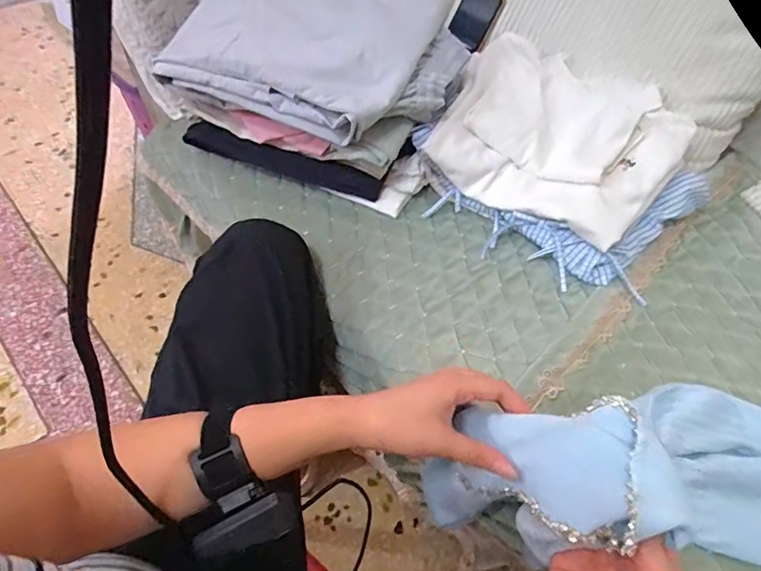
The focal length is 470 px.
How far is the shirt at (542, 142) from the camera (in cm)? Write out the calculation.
Opposite edges: (454, 99), (667, 183)
Actual span ≈ 34.0 cm
Span in pixels = √((667 - 454)² + (183 - 99)²) = 229 px
Depth = focal length · actual span / span in pixels = 470 · 34.0 / 229 = 69.8 cm
